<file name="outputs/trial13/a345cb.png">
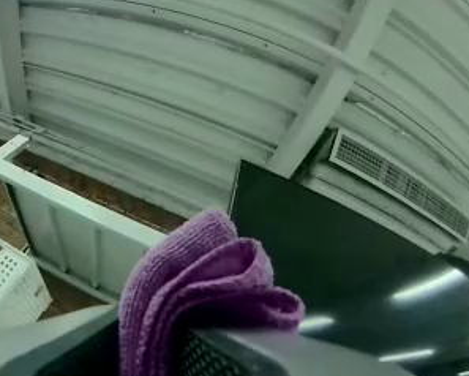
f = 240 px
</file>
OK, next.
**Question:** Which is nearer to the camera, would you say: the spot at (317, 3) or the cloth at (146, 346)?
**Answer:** It looks like the cloth at (146, 346) is nearer.

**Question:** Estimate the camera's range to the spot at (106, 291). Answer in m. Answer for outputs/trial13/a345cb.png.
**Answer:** 0.898 m, roughly.

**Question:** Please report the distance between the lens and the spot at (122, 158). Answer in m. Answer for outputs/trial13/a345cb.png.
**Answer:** Roughly 1.716 m.

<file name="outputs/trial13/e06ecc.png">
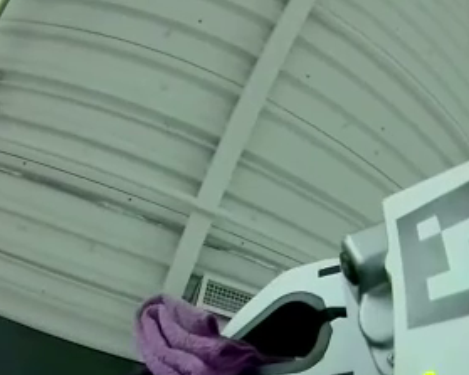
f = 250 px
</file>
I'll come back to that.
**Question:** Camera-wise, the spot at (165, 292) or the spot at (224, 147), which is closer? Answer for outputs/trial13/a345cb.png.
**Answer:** Should be the spot at (165, 292).

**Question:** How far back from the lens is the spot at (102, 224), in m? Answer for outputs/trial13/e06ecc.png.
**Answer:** 1.243 m.

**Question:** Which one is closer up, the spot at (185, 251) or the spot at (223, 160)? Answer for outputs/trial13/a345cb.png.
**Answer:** That would be the spot at (185, 251).

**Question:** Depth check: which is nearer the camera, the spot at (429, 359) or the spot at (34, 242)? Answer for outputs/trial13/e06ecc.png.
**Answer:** The spot at (429, 359), it seems.

